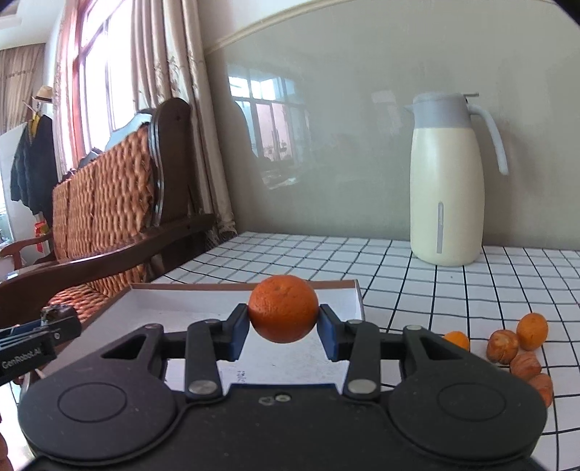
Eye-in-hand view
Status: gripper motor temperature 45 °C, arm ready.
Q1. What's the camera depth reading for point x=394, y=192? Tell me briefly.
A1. It's about 20.0 inches away.

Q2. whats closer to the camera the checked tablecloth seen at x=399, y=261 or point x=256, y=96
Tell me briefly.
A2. The checked tablecloth seen at x=399, y=261 is in front.

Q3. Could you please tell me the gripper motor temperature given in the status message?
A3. The gripper motor temperature is 45 °C.

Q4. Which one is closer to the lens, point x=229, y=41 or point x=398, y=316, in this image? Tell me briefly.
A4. That's point x=398, y=316.

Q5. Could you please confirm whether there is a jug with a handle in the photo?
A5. Yes, there is a jug with a handle in the photo.

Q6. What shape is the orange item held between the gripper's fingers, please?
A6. Roughly round

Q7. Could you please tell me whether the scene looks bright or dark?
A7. The scene looks bright, with daylight coming in from the window.

